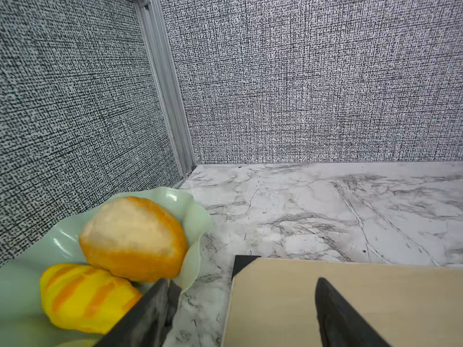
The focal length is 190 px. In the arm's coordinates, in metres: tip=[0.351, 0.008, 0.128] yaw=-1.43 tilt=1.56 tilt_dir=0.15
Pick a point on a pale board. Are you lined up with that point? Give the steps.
Pale board: pixel (404, 300)
Where the gripper would land if lowered vertically: below the image
Offset right in the image ≈ 0.156 m
Offset up in the image ≈ 0.057 m
Image right, in the arm's axes = (cos(yaw), sin(yaw)) = (cos(-1.43), sin(-1.43)) = (0.140, -0.990)
Image up, in the arm's axes = (-sin(yaw), cos(yaw)) = (0.990, 0.140)
Move = offset right × image right + offset up × image up = 0.156 × (0.140, -0.990) + 0.057 × (0.990, 0.140) = (0.078, -0.146) m
Target = tip + move = (0.351, 0.008) + (0.078, -0.146) = (0.429, -0.138) m
Distance to move = √(0.078² + (-0.146)²) = 0.166 m
Lined up (within 0.02 m)? 0.166 ≥ 0.02, so no
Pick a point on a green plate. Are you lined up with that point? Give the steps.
Green plate: pixel (53, 240)
Where the gripper would land if lowered vertically: below the image
Offset right in the image ≈ -0.249 m
Offset up in the image ≈ 0.126 m
Image right, in the arm's axes = (cos(yaw), sin(yaw)) = (cos(-1.43), sin(-1.43)) = (0.140, -0.990)
Image up, in the arm's axes = (-sin(yaw), cos(yaw)) = (0.990, 0.140)
Move = offset right × image right + offset up × image up = -0.249 × (0.140, -0.990) + 0.126 × (0.990, 0.140) = (0.090, 0.264) m
Target = tip + move = (0.351, 0.008) + (0.090, 0.264) = (0.441, 0.272) m
Distance to move = √(0.090² + 0.264²) = 0.279 m
Lined up (within 0.02 m)? 0.279 ≥ 0.02, so no
